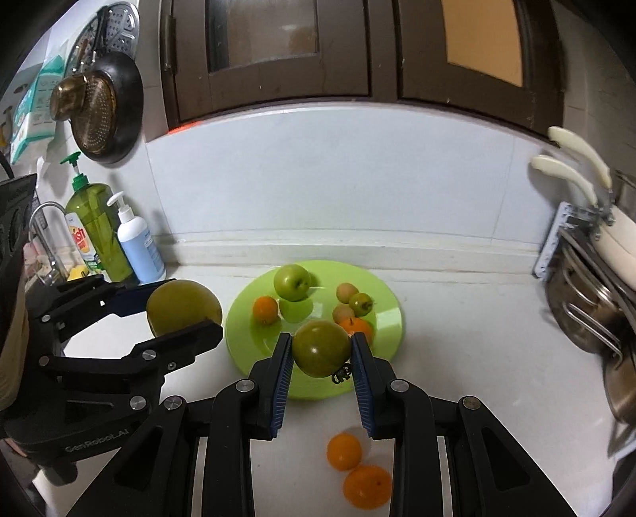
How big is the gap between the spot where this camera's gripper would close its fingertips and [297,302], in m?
0.215

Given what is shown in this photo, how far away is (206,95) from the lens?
304 mm

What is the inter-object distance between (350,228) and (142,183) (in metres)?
0.397

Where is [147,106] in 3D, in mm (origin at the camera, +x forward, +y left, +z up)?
(261, 294, 283)

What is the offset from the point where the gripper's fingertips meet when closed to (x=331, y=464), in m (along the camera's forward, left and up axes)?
(0.038, -0.008, -0.132)

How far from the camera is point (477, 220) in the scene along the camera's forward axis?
0.336m

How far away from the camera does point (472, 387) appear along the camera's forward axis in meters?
0.221

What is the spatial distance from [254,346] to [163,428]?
23.2cm

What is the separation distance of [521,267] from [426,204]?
0.250 meters

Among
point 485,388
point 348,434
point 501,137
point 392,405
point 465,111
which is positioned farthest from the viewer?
point 465,111

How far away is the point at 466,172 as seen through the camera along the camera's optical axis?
29.1 centimetres

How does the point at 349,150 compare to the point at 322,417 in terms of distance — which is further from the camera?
the point at 349,150

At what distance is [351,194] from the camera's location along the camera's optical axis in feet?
1.119

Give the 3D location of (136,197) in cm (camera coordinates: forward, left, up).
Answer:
(36.4, 36.4, 14.9)

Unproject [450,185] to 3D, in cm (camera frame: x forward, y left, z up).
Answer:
(30.9, -19.1, 13.0)

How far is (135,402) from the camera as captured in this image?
0.062 meters

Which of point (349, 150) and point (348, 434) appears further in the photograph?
point (349, 150)

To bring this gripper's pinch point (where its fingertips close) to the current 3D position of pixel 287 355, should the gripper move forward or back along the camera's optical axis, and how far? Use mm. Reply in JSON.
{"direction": "back", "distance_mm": 24}

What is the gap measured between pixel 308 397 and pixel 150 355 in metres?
0.169

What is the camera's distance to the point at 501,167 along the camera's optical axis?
27.2 centimetres

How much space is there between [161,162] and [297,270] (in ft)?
1.000

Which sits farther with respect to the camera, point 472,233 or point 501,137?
point 472,233

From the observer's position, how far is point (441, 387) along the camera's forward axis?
0.229m

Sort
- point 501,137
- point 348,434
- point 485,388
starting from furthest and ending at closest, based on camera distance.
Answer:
point 501,137
point 485,388
point 348,434

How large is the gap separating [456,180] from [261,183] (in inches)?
11.52

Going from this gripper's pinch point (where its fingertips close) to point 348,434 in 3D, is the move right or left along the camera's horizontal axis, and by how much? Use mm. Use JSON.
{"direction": "right", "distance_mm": 23}

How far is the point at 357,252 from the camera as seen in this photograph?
0.384 metres
